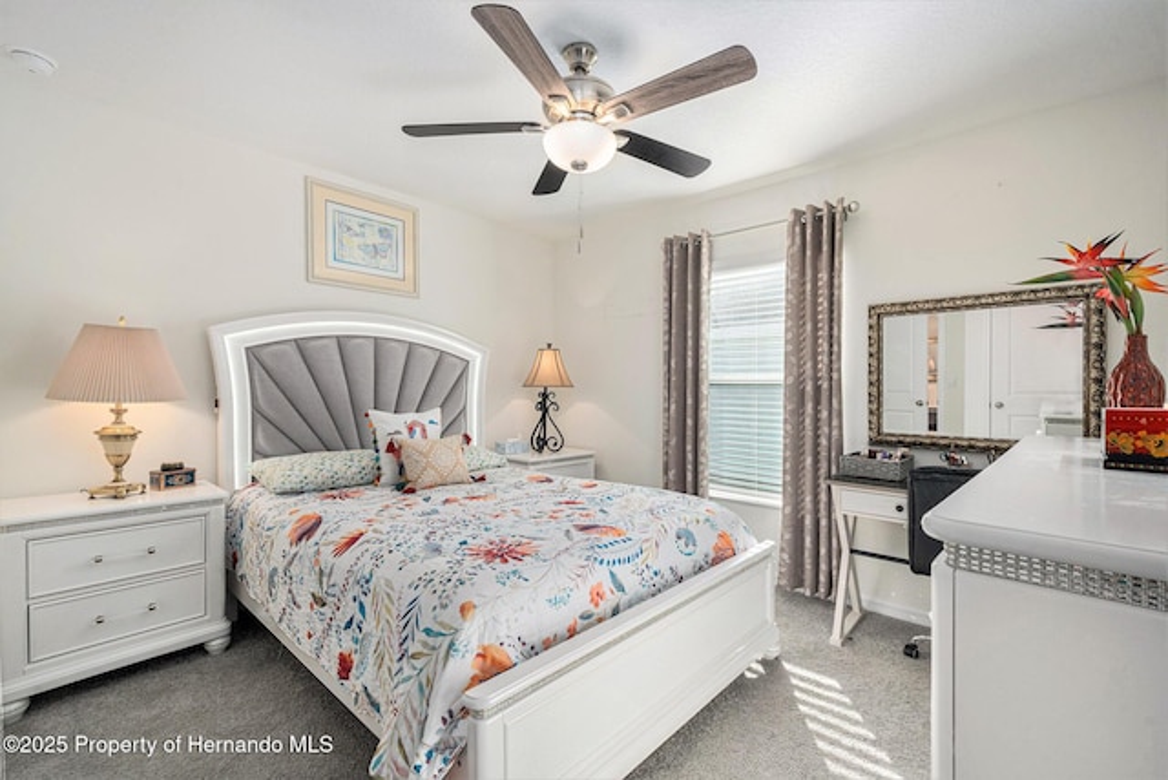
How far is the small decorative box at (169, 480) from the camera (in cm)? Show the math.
Endpoints: (149, 481), (195, 477)
True size ≈ 22.0 cm
Size in pixels = √((195 - 149)² + (481 - 477)²) = 46 px
Focal length ≈ 540 px
Depth = focal length · true size / size in pixels = 540 · 22.0 / 46 = 258.3 cm
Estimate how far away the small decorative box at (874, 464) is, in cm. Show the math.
Endpoints: (837, 462), (911, 468)
True size ≈ 37.3 cm
Size in pixels = √((911 - 837)² + (468 - 462)²) = 74 px
Depth = focal length · true size / size in pixels = 540 · 37.3 / 74 = 272.2 cm
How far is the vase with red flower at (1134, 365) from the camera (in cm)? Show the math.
Endpoints: (1138, 331), (1138, 407)
True size ≈ 18.4 cm
Size in pixels = 407 - 331 = 76 px
Depth = focal length · true size / size in pixels = 540 · 18.4 / 76 = 130.7 cm
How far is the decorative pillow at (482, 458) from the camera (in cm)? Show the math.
Endpoints: (466, 463), (505, 457)
True size ≈ 24.3 cm
Size in pixels = √((505 - 466)² + (463 - 457)²) = 39 px
Depth = focal length · true size / size in pixels = 540 · 24.3 / 39 = 336.5 cm
